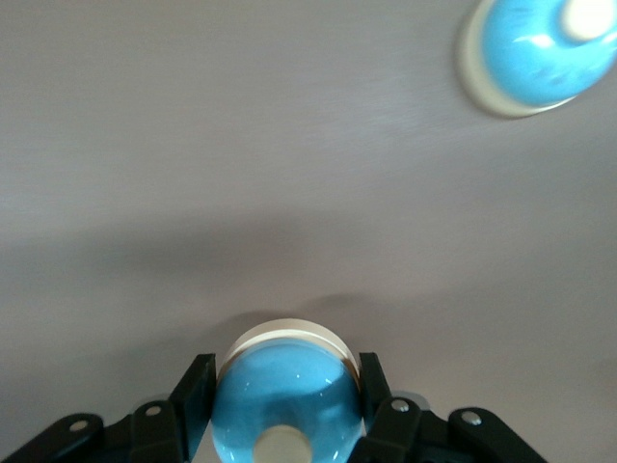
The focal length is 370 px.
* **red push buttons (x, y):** Red push buttons not visible.
* **depth of the blue bell at pixel (284, 400):** 12.2 centimeters.
